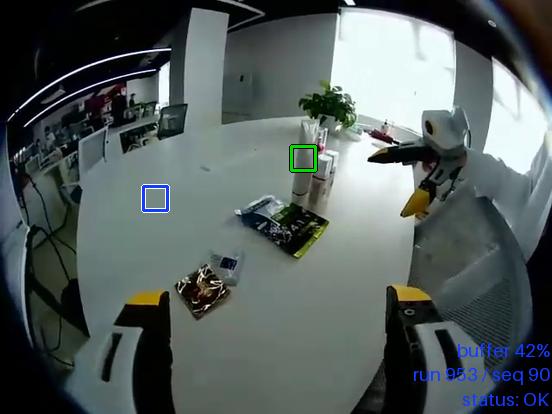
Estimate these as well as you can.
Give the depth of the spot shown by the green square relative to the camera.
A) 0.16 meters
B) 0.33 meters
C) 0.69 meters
B
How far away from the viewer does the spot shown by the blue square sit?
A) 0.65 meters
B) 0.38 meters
B
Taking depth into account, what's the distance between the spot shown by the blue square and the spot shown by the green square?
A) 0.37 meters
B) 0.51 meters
A
